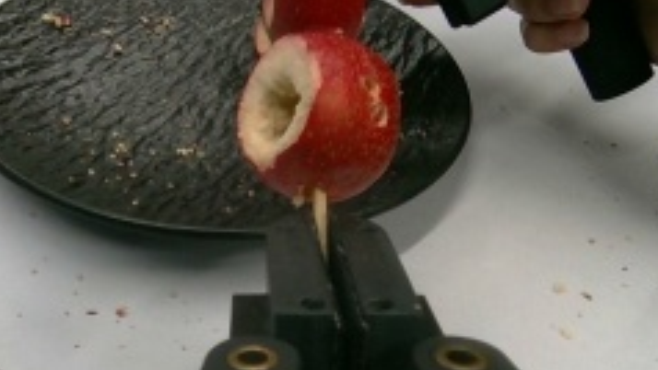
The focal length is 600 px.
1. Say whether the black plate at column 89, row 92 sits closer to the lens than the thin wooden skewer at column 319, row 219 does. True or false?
False
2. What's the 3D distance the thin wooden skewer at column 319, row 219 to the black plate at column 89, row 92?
Around 16.9 centimetres
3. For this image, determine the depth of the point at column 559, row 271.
Around 22.0 centimetres
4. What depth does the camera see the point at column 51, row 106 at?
Around 22.3 centimetres
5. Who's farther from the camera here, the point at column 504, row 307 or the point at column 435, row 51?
The point at column 435, row 51
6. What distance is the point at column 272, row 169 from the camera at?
Around 10.4 centimetres
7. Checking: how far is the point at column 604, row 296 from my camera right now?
Around 21.5 centimetres
